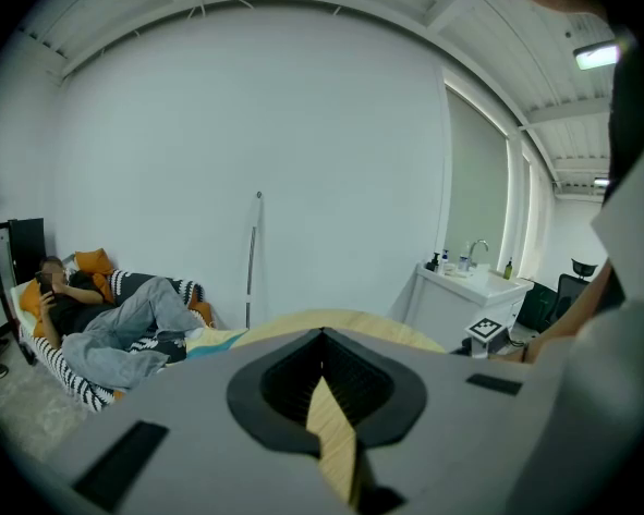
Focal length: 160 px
| table position in the image | column 328, row 402 |
